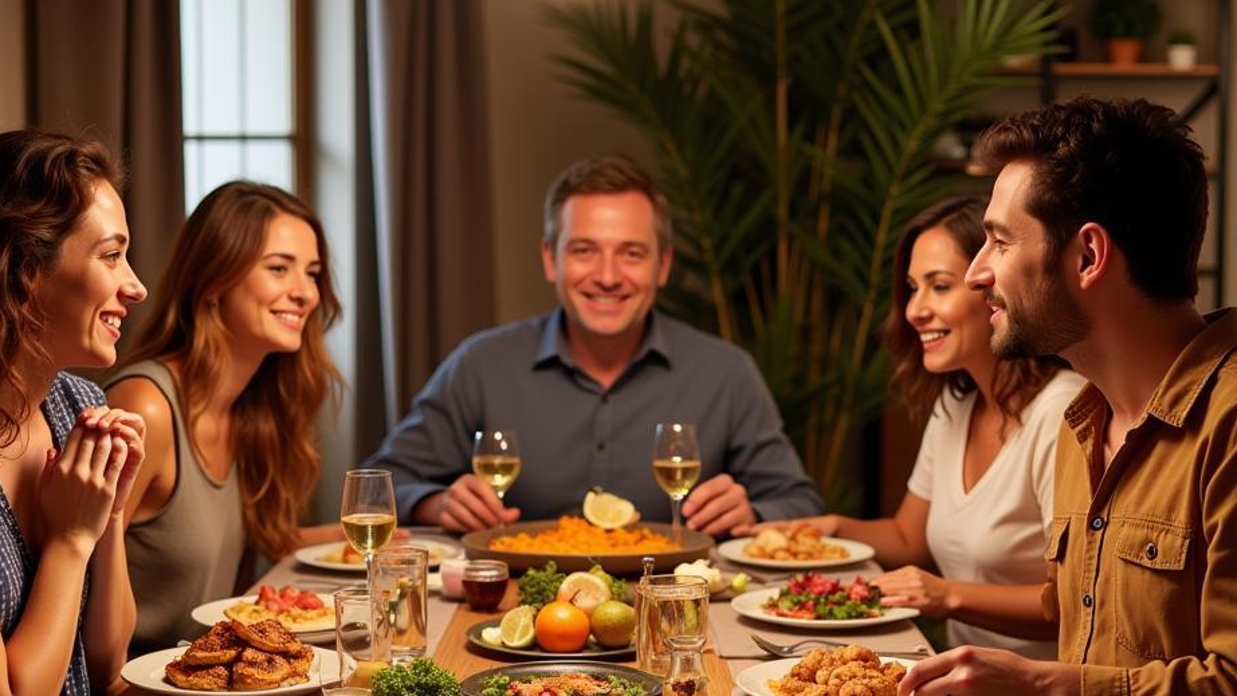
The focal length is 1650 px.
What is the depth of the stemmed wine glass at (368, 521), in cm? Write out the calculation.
Endpoints: (369, 469), (369, 588)
Physical size ≈ 17.0 cm
Size in pixels = 588 - 469 = 119 px
Distance from the camera = focal length × physical size / size in pixels = 1650 × 17.0 / 119 = 235.7 cm
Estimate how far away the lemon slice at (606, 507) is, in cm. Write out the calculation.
Endpoints: (583, 500), (636, 521)
Physical size ≈ 10.6 cm
Size in pixels = √((636 - 583)² + (521 - 500)²) = 57 px
Distance from the camera = focal length × physical size / size in pixels = 1650 × 10.6 / 57 = 306.8 cm
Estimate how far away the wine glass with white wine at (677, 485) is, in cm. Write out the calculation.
Endpoints: (676, 423), (676, 540)
Physical size ≈ 20.9 cm
Size in pixels = 540 - 423 = 117 px
Distance from the camera = focal length × physical size / size in pixels = 1650 × 20.9 / 117 = 294.7 cm
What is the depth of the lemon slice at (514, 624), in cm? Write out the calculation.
Endpoints: (520, 605), (520, 649)
Physical size ≈ 6.3 cm
Size in pixels = 649 - 605 = 44 px
Distance from the camera = focal length × physical size / size in pixels = 1650 × 6.3 / 44 = 236.2 cm
